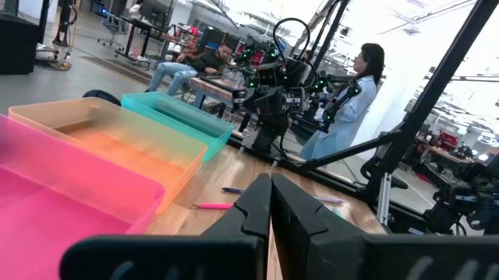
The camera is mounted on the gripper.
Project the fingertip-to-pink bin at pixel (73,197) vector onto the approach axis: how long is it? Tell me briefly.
Approximately 18.8 centimeters.
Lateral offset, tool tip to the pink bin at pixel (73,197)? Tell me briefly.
For the pink bin at pixel (73,197): 24.5 centimeters left.
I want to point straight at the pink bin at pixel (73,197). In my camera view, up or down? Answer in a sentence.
The gripper should go down.
